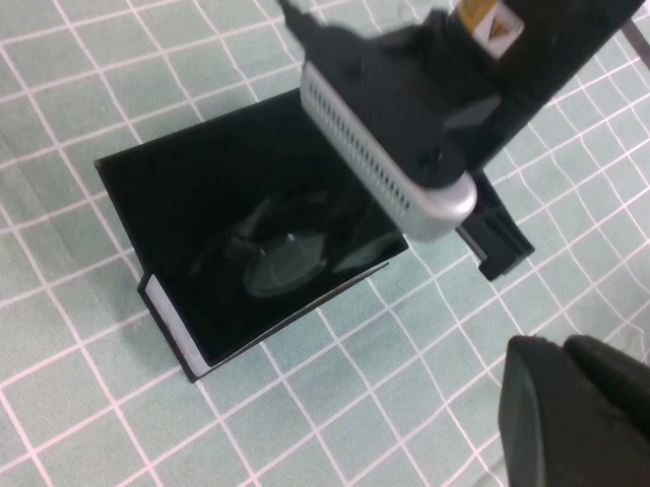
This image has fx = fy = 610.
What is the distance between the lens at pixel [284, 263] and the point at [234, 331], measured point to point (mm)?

Roughly 50 mm.

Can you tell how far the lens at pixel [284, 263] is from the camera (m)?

Roughly 0.366 m.

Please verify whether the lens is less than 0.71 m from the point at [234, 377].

Yes.

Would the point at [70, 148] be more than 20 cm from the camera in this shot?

Yes.

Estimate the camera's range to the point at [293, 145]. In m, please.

Roughly 0.390 m.

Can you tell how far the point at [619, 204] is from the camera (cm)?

Roughly 55.9 cm.

